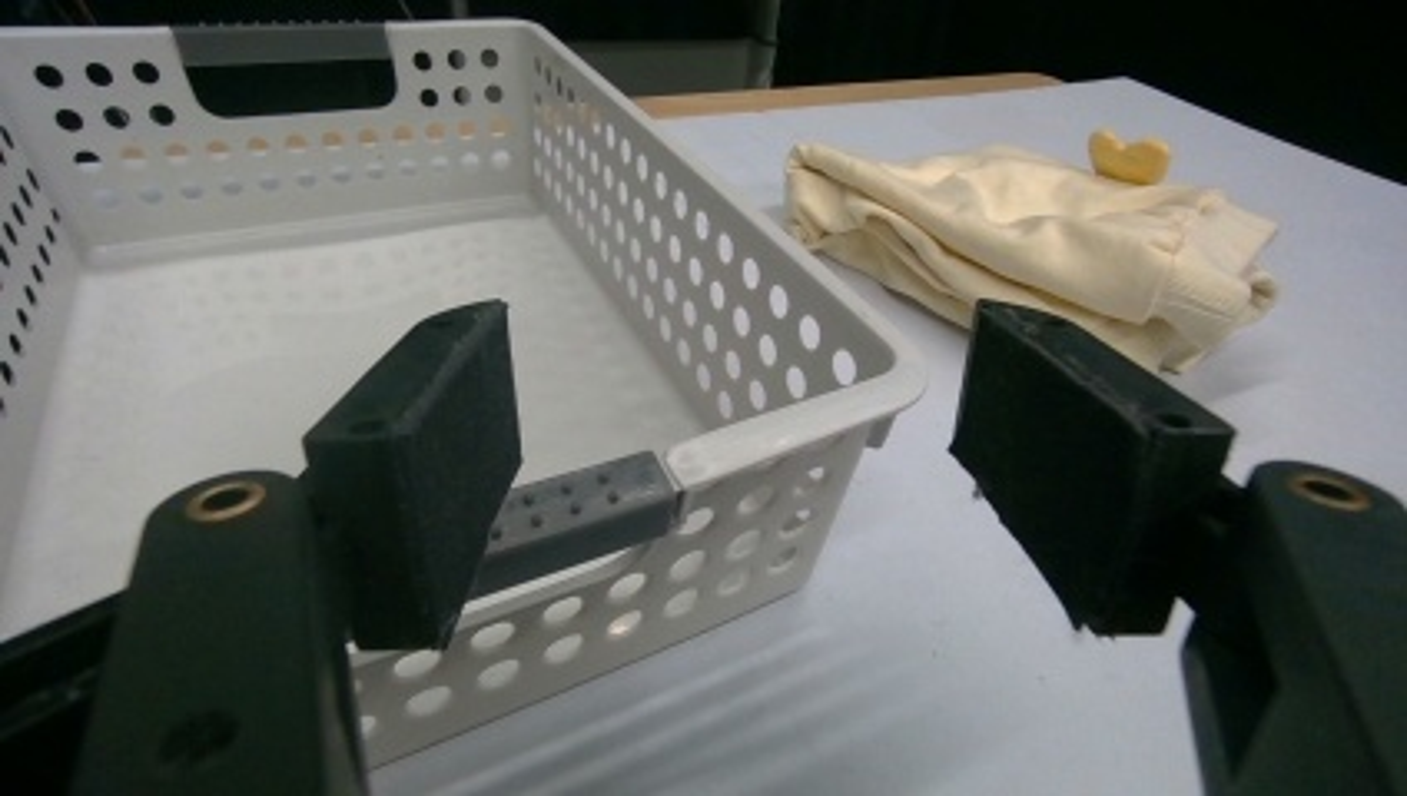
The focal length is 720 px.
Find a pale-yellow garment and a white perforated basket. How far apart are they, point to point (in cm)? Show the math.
Pale-yellow garment: pixel (973, 223), depth ≈ 29.2 cm
White perforated basket: pixel (230, 250), depth ≈ 30.9 cm
Difference across the image ≈ 31.4 cm
Depth difference = 30.9 - 29.2 = 1.7 cm
Straight-line distance = sqrt(difference across the image^2 + depth difference^2) = sqrt(31.4^2 + 1.7^2) = 31.4 cm
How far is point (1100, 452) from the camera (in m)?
0.081
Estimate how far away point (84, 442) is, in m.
0.221
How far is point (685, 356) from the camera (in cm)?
24.8
